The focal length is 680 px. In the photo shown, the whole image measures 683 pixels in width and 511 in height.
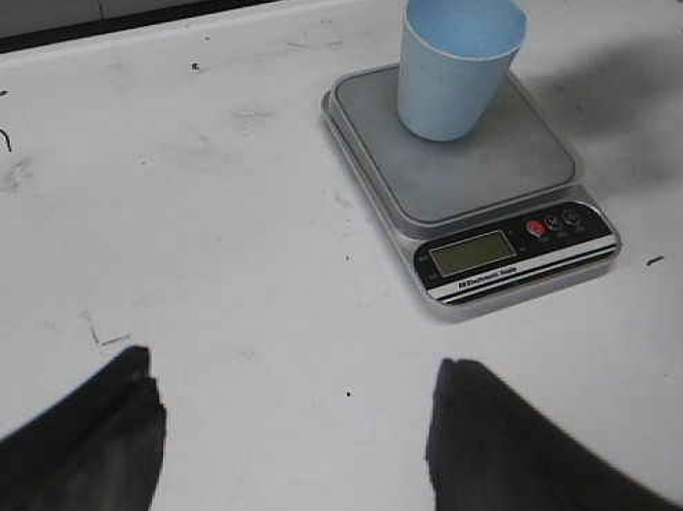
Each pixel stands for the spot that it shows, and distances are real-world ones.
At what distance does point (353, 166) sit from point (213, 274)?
4.84 inches

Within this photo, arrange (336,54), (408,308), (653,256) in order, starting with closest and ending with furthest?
(408,308), (653,256), (336,54)

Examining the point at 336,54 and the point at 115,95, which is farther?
the point at 336,54

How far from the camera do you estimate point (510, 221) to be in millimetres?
458

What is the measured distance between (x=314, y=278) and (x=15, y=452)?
1.196 feet

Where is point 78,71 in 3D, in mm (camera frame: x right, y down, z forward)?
(-208, -146, 527)

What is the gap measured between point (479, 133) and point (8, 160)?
0.33 meters

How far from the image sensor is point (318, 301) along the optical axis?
43.4cm

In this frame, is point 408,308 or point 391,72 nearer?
point 408,308

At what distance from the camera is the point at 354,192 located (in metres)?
0.49

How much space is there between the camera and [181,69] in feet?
1.77

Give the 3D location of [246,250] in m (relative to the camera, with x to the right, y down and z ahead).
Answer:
(-0.063, -0.003, 0.450)

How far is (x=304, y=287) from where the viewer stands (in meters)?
0.44

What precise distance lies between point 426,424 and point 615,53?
39.5cm

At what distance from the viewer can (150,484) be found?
11.0 cm

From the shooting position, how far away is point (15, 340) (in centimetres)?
39.7

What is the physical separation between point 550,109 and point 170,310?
344 millimetres

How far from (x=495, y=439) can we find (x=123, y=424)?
0.05 meters

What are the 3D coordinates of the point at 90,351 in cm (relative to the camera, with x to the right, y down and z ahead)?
(-14.9, 5.7, 39.8)

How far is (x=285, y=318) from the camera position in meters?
0.42

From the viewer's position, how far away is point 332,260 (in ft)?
1.49

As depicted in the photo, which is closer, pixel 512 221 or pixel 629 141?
pixel 512 221

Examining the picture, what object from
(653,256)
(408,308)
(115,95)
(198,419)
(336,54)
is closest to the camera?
(198,419)
